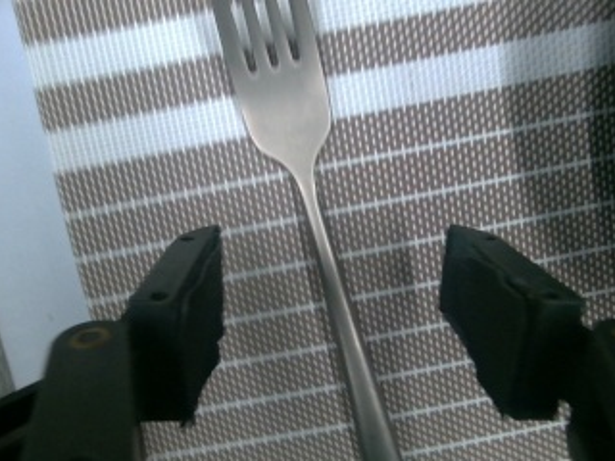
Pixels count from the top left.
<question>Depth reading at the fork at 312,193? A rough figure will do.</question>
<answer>12 centimeters</answer>
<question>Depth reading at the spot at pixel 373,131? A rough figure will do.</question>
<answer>11 centimeters</answer>
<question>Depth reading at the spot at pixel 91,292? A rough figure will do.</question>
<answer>12 centimeters</answer>
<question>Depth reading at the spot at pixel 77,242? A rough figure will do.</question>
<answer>12 centimeters</answer>
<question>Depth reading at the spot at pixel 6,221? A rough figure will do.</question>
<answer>11 centimeters</answer>
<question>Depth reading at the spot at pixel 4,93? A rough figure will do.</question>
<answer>11 centimeters</answer>
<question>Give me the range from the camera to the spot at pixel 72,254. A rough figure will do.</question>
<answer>12 centimeters</answer>
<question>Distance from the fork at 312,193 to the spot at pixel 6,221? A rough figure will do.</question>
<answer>9 centimeters</answer>
